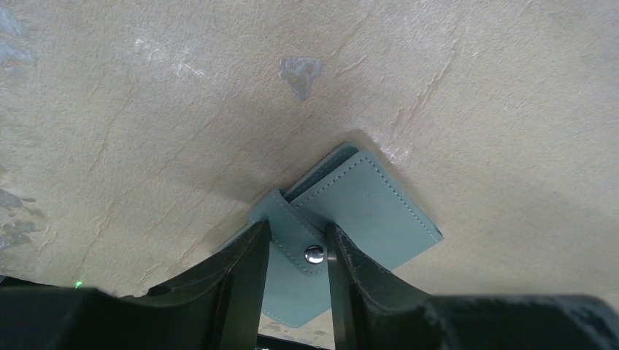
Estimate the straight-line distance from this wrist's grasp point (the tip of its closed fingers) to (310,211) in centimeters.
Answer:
1.1

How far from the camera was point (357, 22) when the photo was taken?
0.115 metres

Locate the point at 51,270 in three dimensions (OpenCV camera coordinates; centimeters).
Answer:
(-15.2, 5.4, 18.0)

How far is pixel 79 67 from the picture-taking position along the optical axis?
11.9 cm

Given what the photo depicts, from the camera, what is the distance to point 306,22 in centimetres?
11.4

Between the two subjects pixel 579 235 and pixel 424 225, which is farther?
pixel 579 235

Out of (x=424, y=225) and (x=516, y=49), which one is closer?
(x=516, y=49)

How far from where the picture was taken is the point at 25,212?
0.155m

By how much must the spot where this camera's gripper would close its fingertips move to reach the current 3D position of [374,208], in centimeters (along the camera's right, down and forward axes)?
(3.7, -0.9, 0.3)

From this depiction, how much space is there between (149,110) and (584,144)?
200mm

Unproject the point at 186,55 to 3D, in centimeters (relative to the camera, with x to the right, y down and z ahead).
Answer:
(-4.8, -4.7, 11.8)

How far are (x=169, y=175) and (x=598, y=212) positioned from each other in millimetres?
231

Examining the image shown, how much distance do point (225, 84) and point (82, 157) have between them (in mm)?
76

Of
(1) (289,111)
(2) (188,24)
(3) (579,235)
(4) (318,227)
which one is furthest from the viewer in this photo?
(3) (579,235)

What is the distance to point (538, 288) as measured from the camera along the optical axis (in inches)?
8.36

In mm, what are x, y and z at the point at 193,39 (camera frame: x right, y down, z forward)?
(-45, -51, 115)

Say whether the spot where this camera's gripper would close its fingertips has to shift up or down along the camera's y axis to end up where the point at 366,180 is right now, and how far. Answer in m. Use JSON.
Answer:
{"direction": "up", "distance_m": 0.023}

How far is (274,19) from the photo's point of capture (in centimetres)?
11.3

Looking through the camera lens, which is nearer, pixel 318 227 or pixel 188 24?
pixel 188 24

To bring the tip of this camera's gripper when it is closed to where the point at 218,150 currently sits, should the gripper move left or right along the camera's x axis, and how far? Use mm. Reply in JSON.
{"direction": "left", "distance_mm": 35}

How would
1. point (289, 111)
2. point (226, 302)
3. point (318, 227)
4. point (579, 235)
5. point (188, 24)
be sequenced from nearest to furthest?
point (226, 302), point (188, 24), point (289, 111), point (318, 227), point (579, 235)

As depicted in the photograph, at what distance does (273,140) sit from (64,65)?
84mm

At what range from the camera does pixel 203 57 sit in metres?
0.119

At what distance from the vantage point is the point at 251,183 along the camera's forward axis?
15.2 cm

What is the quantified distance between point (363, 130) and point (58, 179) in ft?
0.470

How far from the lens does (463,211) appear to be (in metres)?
0.170

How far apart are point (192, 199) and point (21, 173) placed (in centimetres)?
7.6
